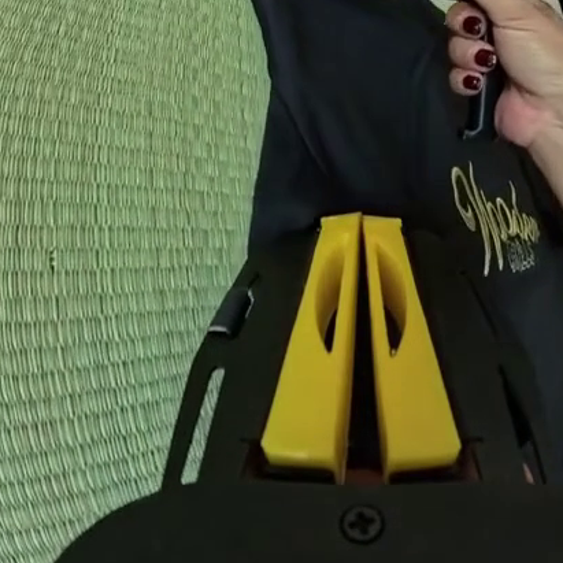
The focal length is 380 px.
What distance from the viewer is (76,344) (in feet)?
0.374

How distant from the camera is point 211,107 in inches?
6.32

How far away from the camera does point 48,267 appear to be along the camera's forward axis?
0.113 meters

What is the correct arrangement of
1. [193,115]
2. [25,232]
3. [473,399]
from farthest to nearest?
1. [193,115]
2. [25,232]
3. [473,399]

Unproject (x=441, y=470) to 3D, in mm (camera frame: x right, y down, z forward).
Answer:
(27, 35, 62)

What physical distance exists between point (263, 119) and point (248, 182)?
1.46 inches

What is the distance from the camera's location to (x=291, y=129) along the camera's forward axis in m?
0.182

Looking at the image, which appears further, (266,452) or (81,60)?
(81,60)

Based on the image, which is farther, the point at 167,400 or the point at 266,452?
the point at 167,400

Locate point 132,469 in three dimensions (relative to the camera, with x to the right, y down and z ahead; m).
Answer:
(-0.050, 0.060, 0.115)

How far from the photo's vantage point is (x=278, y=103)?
183 millimetres

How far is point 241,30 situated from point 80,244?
13.8cm

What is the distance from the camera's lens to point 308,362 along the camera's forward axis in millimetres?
81

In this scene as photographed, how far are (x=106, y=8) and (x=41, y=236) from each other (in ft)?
0.333

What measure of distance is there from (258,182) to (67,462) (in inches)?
5.16

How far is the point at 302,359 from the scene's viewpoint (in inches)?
3.20

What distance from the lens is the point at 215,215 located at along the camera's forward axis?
15.4 centimetres

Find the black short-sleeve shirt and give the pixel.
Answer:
(358,84)
